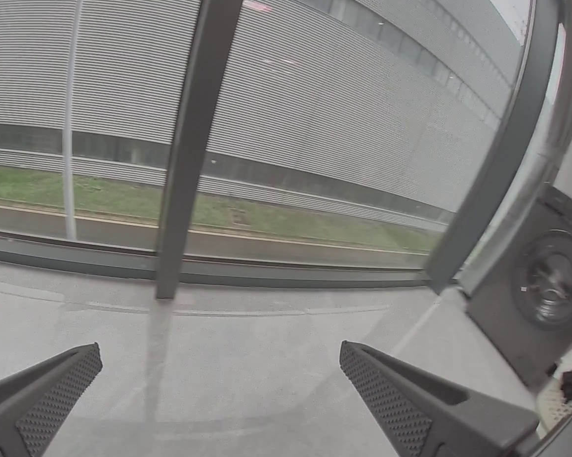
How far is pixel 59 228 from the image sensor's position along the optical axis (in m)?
0.61

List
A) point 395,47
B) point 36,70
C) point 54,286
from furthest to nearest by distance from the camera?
point 395,47, point 54,286, point 36,70

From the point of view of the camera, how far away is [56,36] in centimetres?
35.3

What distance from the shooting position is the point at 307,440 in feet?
1.77

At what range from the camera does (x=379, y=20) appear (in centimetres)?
66.5

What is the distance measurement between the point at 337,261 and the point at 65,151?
1.10 m

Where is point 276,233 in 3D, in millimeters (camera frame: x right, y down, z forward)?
(-32, 19, 938)

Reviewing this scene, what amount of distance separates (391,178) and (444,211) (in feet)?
1.63

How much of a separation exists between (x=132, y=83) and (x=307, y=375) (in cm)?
93.1

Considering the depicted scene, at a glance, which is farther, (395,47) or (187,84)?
(395,47)

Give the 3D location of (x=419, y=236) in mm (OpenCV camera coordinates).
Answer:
(686, 41, 1296)

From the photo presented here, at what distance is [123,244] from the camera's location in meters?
0.73

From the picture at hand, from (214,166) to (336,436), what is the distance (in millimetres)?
812

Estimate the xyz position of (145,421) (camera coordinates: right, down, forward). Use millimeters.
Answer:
(-274, 428, 418)

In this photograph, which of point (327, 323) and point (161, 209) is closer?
point (161, 209)

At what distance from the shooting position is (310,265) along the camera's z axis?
110.4cm

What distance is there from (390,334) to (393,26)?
1094mm

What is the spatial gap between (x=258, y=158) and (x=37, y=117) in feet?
2.13

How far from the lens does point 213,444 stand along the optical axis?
447mm

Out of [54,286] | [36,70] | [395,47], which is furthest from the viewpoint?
[395,47]

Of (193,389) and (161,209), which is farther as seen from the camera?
(161,209)

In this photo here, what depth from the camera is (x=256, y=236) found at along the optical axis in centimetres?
90.9

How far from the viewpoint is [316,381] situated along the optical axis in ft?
2.28
